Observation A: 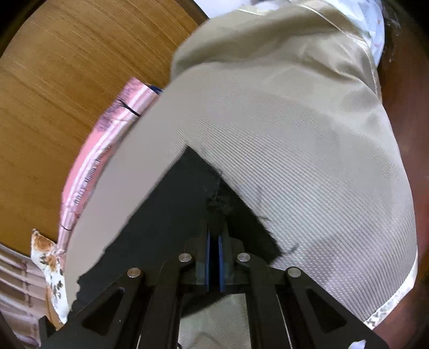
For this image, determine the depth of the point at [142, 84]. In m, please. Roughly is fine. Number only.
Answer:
0.38
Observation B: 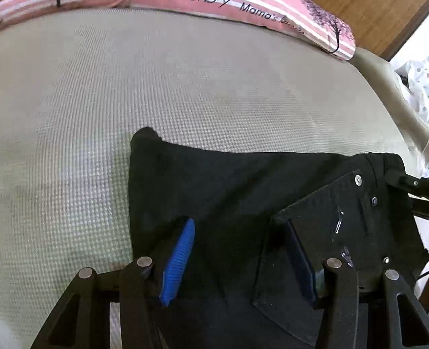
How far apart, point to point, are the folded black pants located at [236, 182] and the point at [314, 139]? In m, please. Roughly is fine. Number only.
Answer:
0.14
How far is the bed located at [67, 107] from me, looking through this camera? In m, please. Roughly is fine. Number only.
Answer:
0.14
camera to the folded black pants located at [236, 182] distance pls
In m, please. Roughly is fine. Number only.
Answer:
0.14
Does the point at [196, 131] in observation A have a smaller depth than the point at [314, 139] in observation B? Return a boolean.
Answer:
False
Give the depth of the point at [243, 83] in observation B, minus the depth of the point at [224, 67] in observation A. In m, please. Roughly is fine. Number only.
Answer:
-0.12
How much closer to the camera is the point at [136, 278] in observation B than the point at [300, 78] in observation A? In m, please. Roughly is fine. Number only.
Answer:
0.16
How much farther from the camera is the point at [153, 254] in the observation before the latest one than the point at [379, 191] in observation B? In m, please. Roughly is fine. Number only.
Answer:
0.05
